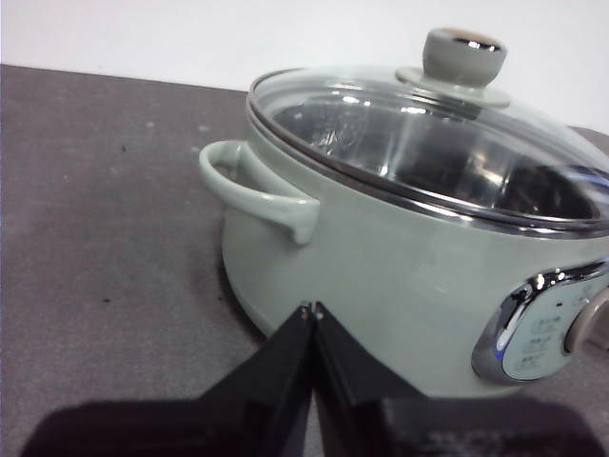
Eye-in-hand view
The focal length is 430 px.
**Question:** Measured side to side, is the knob located at (461, 57) larger than 2.3 inches?
**Answer:** no

**Question:** The knob located at (461, 57), length end to end? Roughly is fine.
**Answer:** roughly 2 inches

